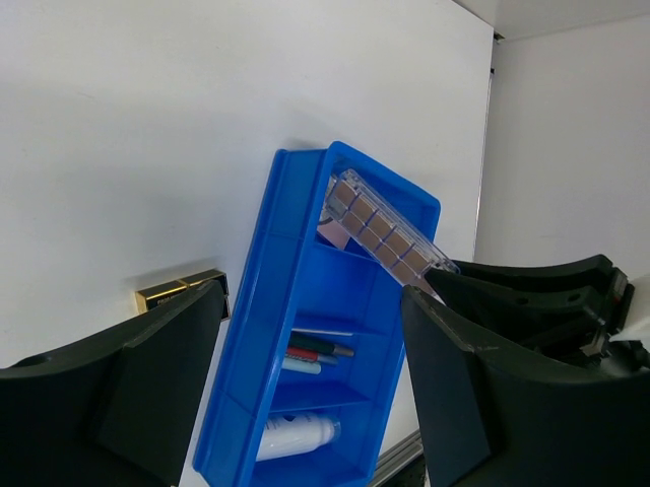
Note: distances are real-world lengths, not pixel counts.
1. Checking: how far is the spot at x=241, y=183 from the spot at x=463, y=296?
Roughly 226 mm
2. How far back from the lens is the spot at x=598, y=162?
Roughly 646 mm
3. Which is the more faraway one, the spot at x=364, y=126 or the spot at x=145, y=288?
The spot at x=364, y=126
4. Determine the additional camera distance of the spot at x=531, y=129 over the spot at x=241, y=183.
Roughly 334 mm
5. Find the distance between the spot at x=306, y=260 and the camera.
Roughly 349 mm
